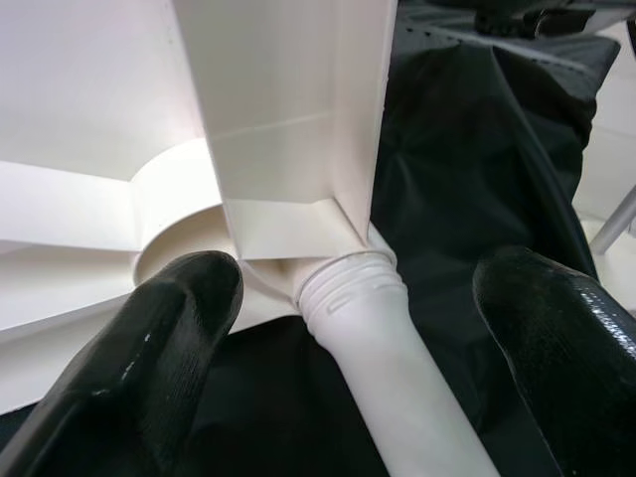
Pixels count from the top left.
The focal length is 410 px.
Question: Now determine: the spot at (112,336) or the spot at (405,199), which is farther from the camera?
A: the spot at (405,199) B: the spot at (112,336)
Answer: A

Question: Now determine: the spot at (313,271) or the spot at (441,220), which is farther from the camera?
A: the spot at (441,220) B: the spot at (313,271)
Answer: A

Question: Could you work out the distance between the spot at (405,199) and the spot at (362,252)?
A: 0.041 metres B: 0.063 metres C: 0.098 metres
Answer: C

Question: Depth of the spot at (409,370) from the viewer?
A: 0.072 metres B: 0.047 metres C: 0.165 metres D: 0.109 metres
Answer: C

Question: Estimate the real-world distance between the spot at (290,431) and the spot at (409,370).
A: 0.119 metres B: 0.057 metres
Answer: B

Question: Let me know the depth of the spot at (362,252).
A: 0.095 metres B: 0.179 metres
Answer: B

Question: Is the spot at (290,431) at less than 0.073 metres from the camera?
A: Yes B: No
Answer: B

